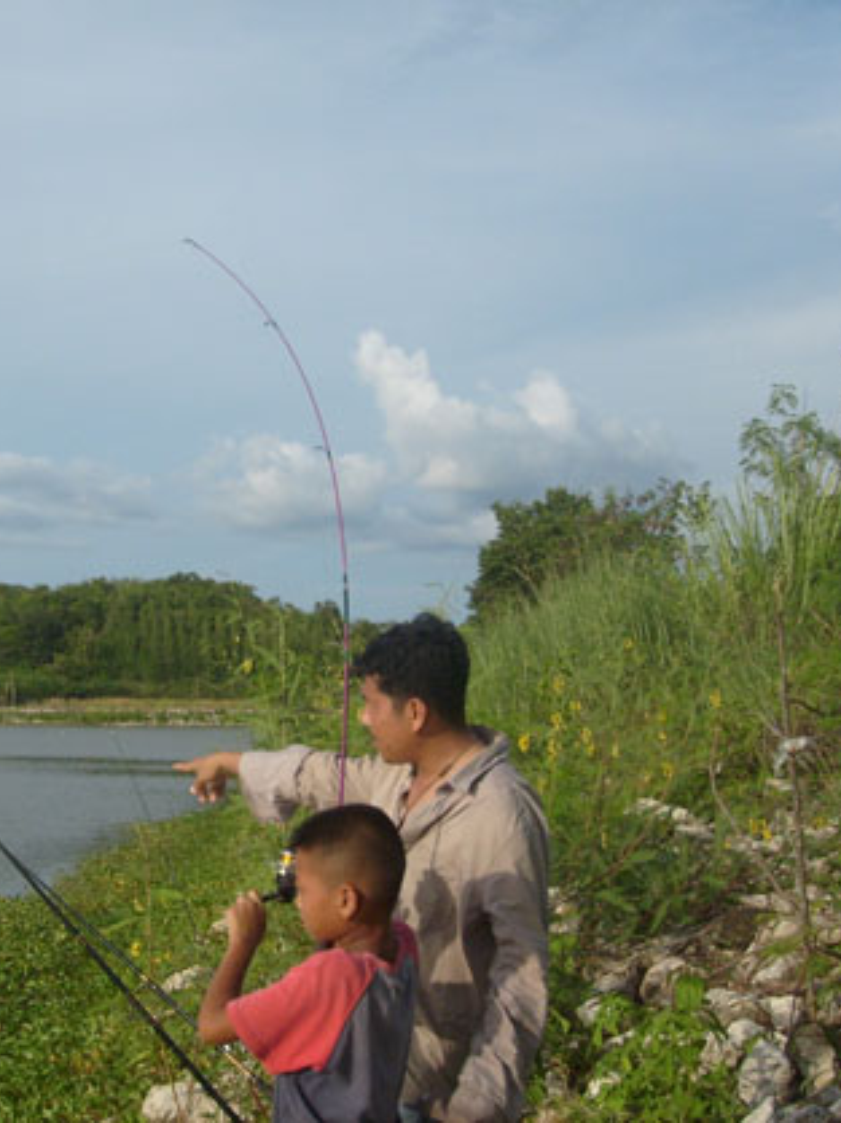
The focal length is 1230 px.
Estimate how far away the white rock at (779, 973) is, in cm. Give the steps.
Endpoints: (751, 976), (800, 975)
Real size ≈ 15.4 cm
Apparent size = √((800 − 751)² + (976 − 975)²) = 49 px
Depth = focal length × real size / apparent size = 1230 × 15.4 / 49 = 386.6 cm
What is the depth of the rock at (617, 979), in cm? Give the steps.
Endpoints: (595, 979), (642, 979)
Real size ≈ 15.7 cm
Apparent size = 642 − 595 = 47 px
Depth = focal length × real size / apparent size = 1230 × 15.7 / 47 = 410.9 cm
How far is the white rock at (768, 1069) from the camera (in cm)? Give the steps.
Endpoints: (759, 1039), (759, 1104)
Real size ≈ 17.3 cm
Apparent size = 1104 − 1039 = 65 px
Depth = focal length × real size / apparent size = 1230 × 17.3 / 65 = 327.4 cm
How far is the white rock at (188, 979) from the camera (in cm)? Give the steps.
Endpoints: (161, 987), (209, 972)
Real size ≈ 21.7 cm
Apparent size = √((209 − 161)² + (987 − 972)²) = 50 px
Depth = focal length × real size / apparent size = 1230 × 21.7 / 50 = 533.8 cm
